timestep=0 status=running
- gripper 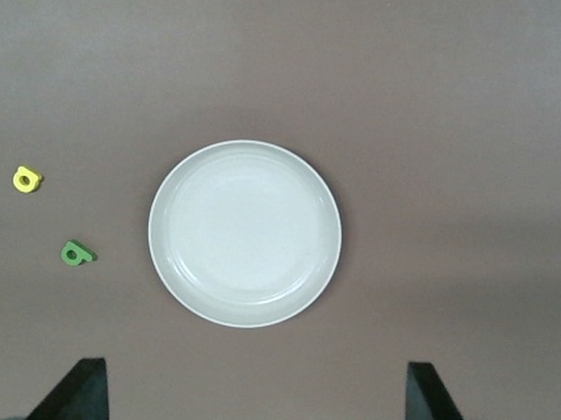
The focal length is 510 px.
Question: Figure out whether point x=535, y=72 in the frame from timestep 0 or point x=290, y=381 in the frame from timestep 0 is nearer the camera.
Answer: point x=535, y=72 in the frame from timestep 0

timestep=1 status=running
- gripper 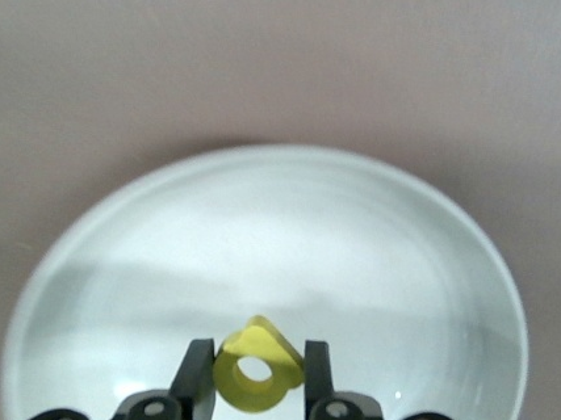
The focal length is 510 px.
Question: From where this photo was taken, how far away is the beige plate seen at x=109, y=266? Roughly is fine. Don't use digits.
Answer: nineteen centimetres

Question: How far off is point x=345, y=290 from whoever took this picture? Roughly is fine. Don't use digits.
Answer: twenty-one centimetres

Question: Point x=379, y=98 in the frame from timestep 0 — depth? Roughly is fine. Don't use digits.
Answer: fifty-one centimetres

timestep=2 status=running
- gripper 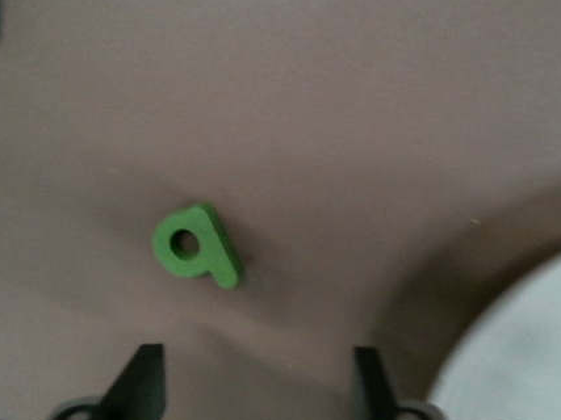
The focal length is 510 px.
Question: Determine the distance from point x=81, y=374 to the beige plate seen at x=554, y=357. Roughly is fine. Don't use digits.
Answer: eighteen centimetres

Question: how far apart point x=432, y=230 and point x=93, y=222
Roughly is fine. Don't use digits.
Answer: twelve centimetres

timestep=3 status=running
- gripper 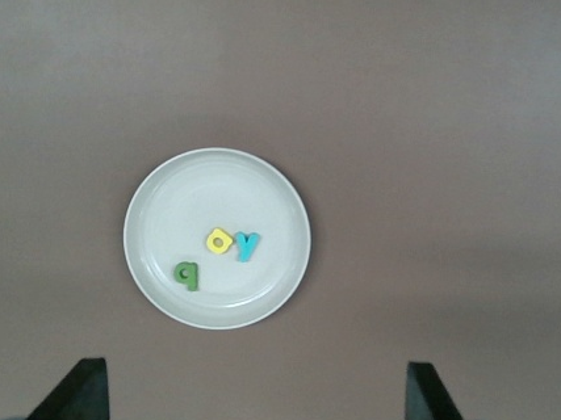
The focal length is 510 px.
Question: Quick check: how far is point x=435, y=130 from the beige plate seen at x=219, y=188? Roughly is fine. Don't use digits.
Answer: twenty-four centimetres

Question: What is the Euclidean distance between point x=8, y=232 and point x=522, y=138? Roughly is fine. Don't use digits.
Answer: fifty-eight centimetres

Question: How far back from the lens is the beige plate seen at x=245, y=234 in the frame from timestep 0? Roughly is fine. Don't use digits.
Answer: fifty-four centimetres

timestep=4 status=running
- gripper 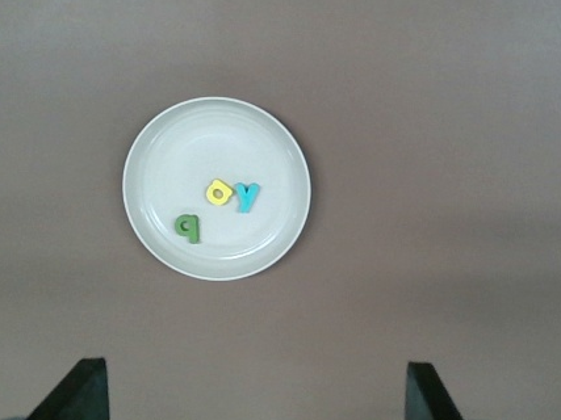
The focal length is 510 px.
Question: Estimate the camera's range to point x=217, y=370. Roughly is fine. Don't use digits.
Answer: sixty-two centimetres

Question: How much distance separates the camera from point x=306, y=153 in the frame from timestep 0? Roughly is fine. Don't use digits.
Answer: fifty-three centimetres

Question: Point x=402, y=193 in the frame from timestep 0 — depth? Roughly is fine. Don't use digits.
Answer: fifty-three centimetres

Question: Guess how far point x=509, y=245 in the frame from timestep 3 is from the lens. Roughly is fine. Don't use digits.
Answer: fifty-six centimetres

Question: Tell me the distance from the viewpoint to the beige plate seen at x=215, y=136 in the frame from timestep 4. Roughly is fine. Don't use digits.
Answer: fifty-four centimetres

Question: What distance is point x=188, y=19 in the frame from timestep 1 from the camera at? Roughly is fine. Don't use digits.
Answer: eighteen centimetres

